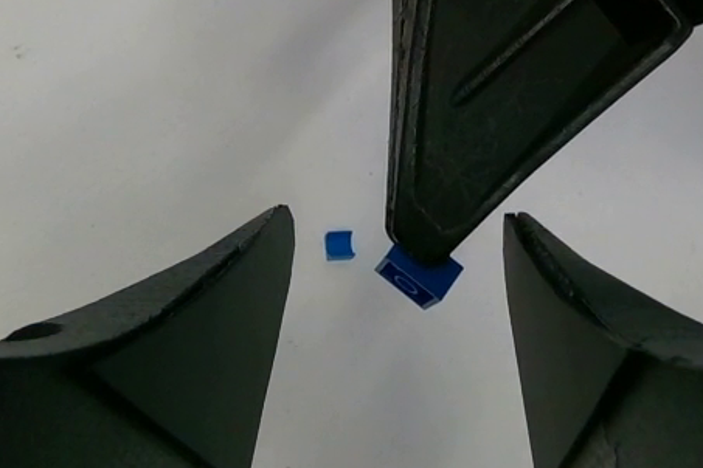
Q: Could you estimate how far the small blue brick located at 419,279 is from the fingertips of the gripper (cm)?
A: 2 centimetres
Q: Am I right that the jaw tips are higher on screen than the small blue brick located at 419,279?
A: yes
